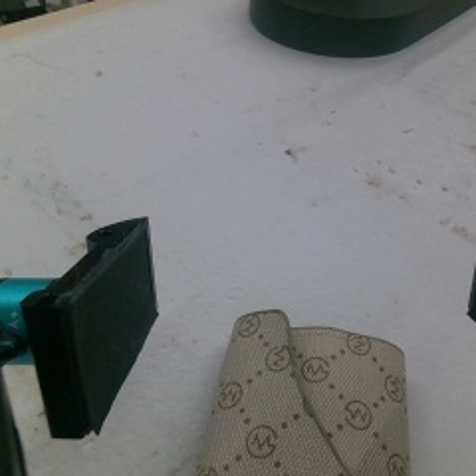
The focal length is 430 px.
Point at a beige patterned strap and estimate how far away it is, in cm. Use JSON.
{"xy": [308, 413], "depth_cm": 11.8}
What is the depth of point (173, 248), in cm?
19.8
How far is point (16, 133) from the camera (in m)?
0.250
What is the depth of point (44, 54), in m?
0.317
